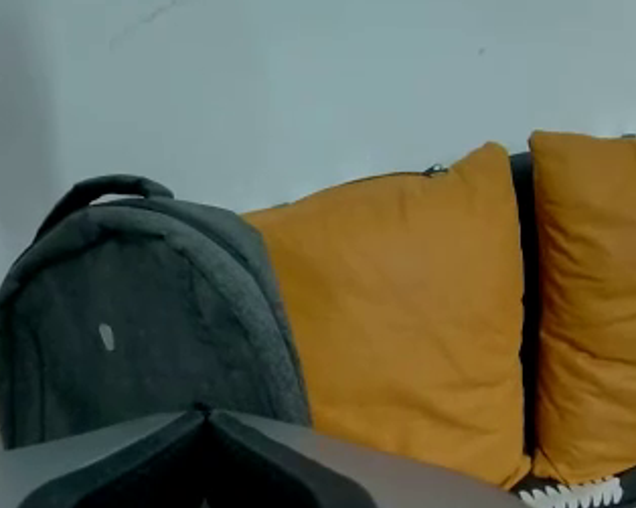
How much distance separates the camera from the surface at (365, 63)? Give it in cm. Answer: 33.8 centimeters.
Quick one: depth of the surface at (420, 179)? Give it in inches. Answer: 12.9 inches.
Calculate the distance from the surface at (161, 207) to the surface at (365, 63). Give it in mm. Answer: 297 millimeters.
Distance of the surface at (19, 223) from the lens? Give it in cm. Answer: 39.0 centimeters.
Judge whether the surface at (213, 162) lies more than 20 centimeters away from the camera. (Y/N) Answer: Y.
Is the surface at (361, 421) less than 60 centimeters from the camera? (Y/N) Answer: Y.
